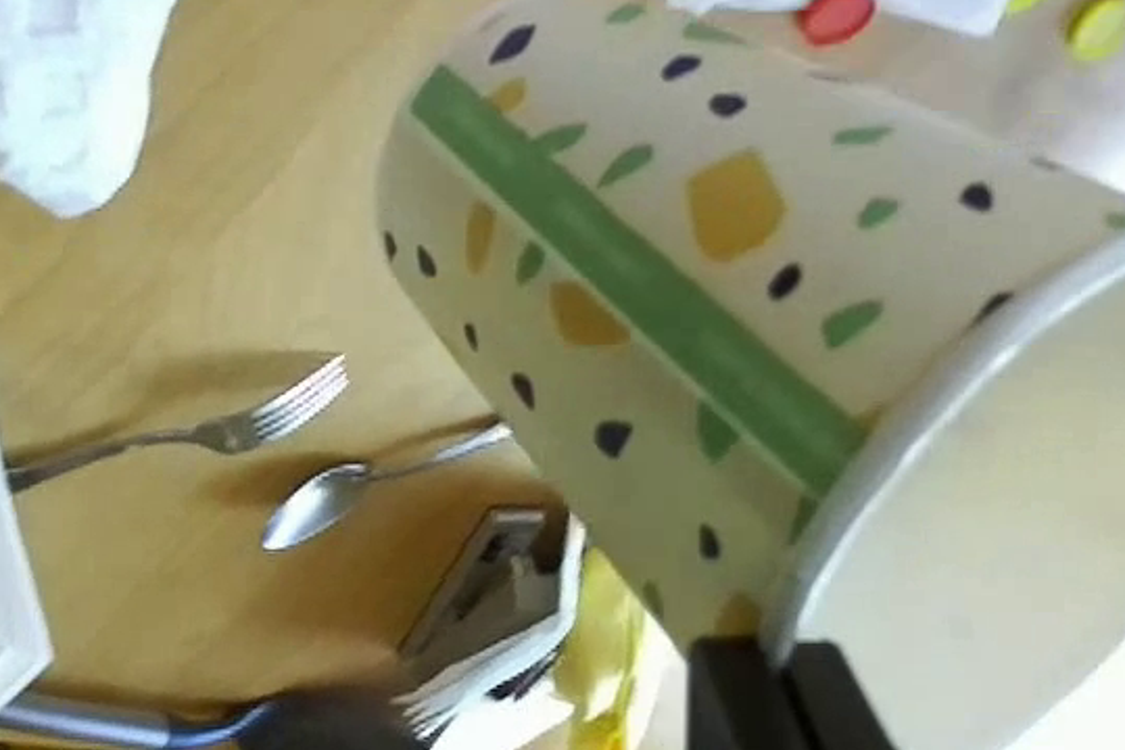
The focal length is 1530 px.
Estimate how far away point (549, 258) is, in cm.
19.5
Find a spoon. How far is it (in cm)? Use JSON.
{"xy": [316, 504], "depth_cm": 79.1}
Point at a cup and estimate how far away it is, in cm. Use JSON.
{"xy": [881, 375], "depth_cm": 15.4}
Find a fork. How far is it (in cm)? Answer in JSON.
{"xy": [241, 431], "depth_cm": 73.3}
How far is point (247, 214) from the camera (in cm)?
63.6
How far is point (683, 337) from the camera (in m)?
0.174
